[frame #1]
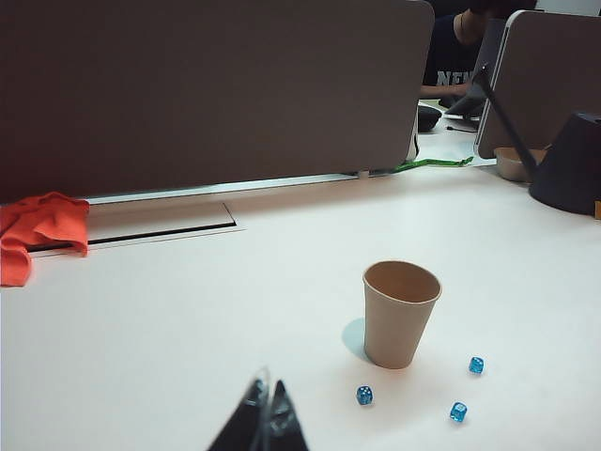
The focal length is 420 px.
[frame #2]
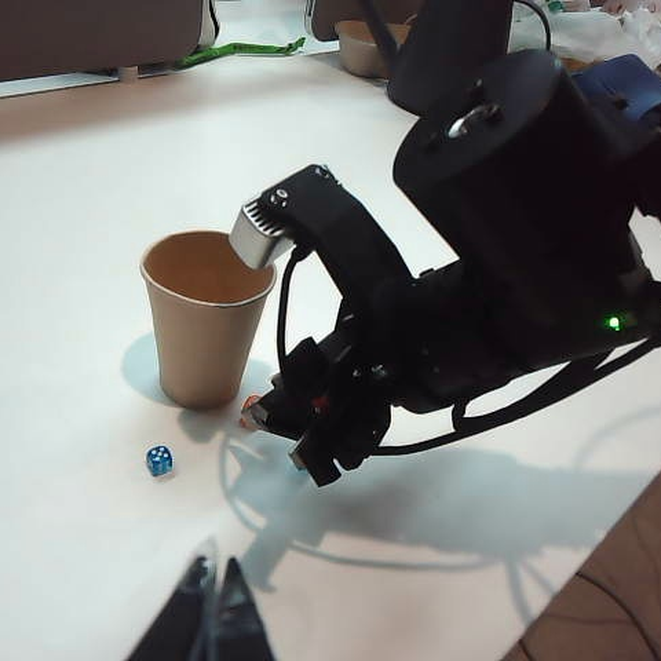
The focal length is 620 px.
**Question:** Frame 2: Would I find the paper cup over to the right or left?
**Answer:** Left

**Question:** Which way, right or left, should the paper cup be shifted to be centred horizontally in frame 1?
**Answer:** Left

